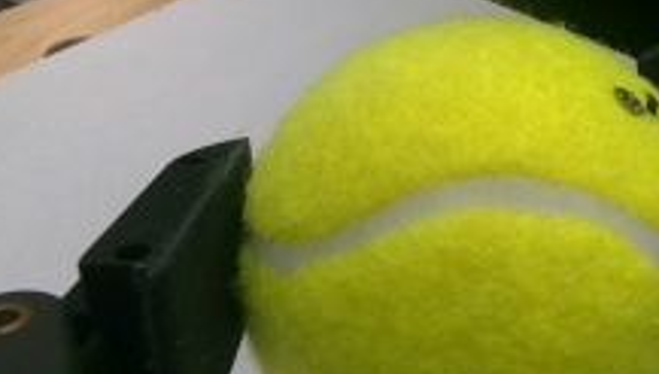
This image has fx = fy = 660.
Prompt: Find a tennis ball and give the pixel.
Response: (484,256)

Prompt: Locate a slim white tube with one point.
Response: can't see any slim white tube

